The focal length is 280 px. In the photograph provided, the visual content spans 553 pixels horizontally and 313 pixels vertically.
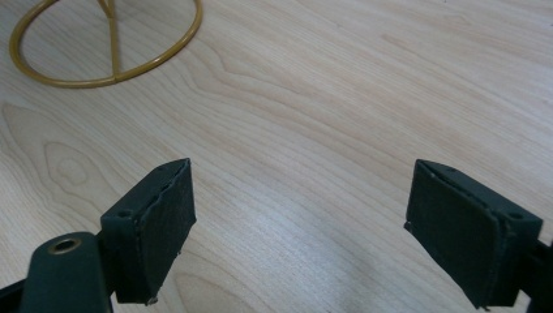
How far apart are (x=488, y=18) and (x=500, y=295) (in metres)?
0.26

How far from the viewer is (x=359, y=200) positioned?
0.15 meters

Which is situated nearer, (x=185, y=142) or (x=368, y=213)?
(x=368, y=213)

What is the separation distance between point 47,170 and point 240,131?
0.388ft

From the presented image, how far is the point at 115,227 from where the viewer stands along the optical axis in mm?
63

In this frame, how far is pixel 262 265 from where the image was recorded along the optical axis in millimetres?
137

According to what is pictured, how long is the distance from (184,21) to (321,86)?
138mm

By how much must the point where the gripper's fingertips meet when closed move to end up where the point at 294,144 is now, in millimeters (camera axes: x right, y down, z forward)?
(2, -14, 62)

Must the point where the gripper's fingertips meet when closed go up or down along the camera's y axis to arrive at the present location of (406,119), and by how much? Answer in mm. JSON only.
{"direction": "up", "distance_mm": 30}

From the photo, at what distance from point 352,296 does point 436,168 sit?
0.249 feet

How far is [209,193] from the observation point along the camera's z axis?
0.16 meters

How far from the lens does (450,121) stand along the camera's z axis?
0.588 ft

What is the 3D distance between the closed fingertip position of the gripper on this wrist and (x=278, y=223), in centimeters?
4.7

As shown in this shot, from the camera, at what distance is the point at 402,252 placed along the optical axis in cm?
13.9

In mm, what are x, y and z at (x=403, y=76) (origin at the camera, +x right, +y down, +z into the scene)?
(91, -57, 202)

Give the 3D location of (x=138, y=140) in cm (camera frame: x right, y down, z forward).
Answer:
(-8.7, -1.0, 18.0)

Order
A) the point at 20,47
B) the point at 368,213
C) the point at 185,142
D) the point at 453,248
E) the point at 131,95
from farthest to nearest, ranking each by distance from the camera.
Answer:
the point at 20,47 > the point at 131,95 > the point at 185,142 > the point at 368,213 > the point at 453,248

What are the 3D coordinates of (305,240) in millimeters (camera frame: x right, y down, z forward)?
(15, 43, 143)

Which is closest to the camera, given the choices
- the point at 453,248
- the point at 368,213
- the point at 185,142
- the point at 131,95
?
the point at 453,248

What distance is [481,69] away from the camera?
203 millimetres

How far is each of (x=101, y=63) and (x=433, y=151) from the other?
0.807ft

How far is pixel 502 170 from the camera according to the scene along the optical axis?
0.525 feet

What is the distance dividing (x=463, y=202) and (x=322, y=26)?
0.661 feet

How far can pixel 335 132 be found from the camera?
178mm

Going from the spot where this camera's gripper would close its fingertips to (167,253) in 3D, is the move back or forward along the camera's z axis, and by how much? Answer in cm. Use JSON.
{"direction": "back", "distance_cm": 3.4}

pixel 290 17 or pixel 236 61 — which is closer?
pixel 236 61

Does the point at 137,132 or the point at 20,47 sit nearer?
the point at 137,132
